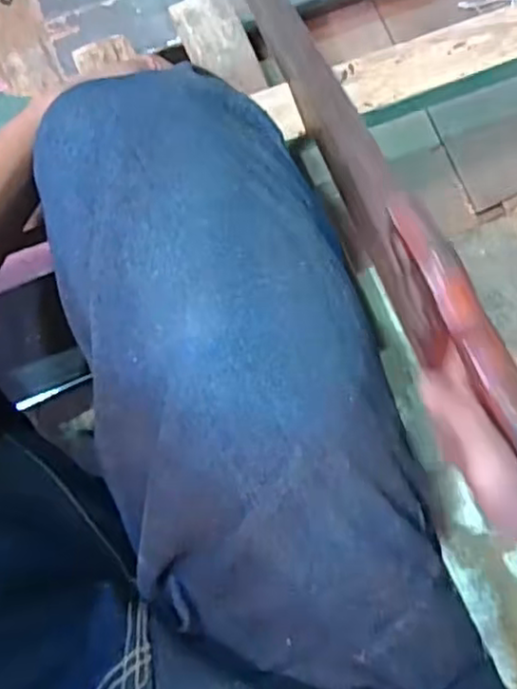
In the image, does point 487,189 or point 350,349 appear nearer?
point 350,349

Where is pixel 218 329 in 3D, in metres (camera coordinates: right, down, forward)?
(-0.019, -0.010, 0.328)

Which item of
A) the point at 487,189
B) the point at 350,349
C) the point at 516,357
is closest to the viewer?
the point at 516,357

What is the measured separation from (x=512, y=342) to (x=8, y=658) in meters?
0.521

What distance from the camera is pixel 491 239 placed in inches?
26.68

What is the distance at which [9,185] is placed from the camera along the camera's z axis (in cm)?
36.0

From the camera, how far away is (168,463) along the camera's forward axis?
355 mm

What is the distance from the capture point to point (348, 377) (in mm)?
350

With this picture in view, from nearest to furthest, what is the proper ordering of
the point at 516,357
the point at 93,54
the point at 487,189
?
the point at 516,357 → the point at 93,54 → the point at 487,189

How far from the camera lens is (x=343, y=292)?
0.366 meters

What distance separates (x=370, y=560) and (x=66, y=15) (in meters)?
0.529

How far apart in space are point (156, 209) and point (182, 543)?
6.81 inches

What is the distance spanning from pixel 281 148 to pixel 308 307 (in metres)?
0.103

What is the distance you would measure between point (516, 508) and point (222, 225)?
7.30 inches

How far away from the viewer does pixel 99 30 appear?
0.582 m

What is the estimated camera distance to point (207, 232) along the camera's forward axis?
12.90 inches

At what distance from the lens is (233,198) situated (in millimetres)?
332

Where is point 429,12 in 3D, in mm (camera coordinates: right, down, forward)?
(181, -351, 635)

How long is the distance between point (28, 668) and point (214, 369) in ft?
0.588

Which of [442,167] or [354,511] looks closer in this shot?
[354,511]

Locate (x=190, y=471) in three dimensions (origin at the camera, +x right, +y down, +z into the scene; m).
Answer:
(-0.033, 0.059, 0.350)

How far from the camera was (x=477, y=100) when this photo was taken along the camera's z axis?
0.645 metres
